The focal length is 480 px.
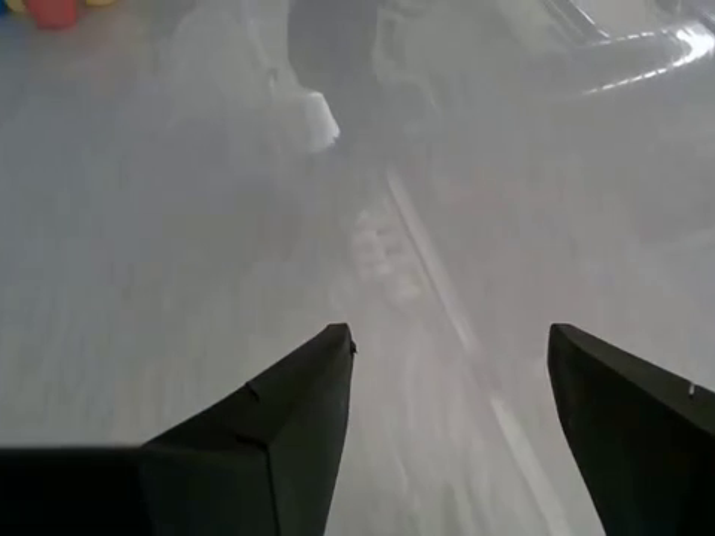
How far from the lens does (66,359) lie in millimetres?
225

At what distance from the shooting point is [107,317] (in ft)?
0.772

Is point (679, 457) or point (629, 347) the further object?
point (629, 347)

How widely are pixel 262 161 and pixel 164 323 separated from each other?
4.26 inches

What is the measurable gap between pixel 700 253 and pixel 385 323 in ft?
0.569

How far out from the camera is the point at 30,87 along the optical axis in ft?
1.073

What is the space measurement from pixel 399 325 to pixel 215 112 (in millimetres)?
185

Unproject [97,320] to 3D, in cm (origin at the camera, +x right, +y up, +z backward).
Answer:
(-12.0, -2.5, -23.5)

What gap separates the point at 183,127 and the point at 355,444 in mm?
217

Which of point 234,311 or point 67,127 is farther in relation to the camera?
point 67,127

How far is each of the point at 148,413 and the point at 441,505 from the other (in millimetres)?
127

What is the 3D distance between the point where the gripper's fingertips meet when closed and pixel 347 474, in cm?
10.9

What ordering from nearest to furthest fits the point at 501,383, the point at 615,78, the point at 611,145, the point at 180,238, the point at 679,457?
1. the point at 679,457
2. the point at 501,383
3. the point at 180,238
4. the point at 611,145
5. the point at 615,78

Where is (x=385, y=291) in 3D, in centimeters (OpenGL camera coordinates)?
(1.4, -1.1, -23.7)

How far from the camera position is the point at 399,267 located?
0.244m

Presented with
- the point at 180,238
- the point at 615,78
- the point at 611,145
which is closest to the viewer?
the point at 180,238

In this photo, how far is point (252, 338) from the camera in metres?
0.226

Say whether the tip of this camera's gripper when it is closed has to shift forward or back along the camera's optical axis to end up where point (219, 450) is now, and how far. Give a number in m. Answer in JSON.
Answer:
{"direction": "back", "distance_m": 0.051}

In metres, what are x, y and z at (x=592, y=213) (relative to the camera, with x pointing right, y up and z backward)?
(0.131, 0.030, -0.257)

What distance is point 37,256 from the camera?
0.838 ft

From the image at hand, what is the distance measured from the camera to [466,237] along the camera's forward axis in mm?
251

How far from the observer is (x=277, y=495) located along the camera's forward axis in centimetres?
6.2

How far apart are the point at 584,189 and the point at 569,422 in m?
0.211

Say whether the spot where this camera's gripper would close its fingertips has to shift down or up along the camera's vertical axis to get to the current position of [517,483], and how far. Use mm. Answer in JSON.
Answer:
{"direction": "down", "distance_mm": 68}

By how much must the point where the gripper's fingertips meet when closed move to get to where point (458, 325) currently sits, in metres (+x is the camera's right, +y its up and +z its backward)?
(0.028, -0.009, -0.117)

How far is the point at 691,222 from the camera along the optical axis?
0.251 meters

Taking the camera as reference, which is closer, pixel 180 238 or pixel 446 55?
pixel 180 238
